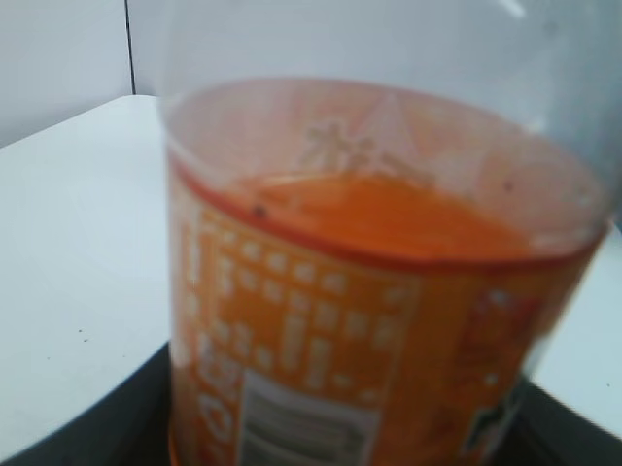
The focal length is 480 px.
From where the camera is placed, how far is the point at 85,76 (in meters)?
0.627

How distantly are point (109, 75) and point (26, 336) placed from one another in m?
0.507

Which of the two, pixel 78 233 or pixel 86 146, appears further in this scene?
pixel 86 146

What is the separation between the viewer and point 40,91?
56.2 cm

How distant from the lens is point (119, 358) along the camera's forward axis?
0.812 ft

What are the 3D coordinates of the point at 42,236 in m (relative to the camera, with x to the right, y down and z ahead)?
(-0.192, 0.014, 0.345)

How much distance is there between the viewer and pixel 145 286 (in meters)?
0.304

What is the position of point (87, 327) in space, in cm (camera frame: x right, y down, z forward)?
(-12.3, 6.1, 26.7)

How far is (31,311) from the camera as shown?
27.4cm

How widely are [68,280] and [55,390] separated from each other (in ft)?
0.312

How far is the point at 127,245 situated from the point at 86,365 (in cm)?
11.9

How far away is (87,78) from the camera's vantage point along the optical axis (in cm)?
63.2

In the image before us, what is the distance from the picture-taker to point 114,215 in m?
0.382

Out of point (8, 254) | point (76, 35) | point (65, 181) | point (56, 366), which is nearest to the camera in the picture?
point (56, 366)

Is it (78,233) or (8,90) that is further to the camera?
(8,90)

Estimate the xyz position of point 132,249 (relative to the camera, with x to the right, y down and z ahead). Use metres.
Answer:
(-0.127, 0.023, 0.342)

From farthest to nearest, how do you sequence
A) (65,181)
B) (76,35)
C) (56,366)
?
(76,35)
(65,181)
(56,366)

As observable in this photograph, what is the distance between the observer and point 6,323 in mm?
262

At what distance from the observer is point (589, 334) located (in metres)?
0.300

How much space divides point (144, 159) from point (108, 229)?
14.4cm

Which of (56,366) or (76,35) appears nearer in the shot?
(56,366)

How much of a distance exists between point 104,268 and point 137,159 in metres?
0.197

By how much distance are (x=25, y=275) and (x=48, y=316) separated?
48mm
